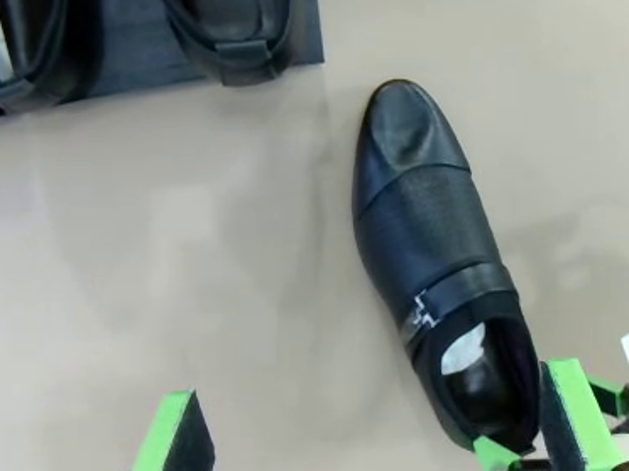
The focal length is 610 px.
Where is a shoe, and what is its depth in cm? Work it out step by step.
Pixel: (423, 233)
Opposite edges: (381, 295), (498, 251)
Size in the image = √((498 − 381)² + (295 − 251)²) = 125 px
Real size ≈ 8.4 cm
Depth = focal length × real size ÷ size in the image = 610 × 8.4 ÷ 125 = 41.0 cm
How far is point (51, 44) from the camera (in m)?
0.271
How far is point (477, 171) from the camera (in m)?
0.464
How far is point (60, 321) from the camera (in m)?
0.420
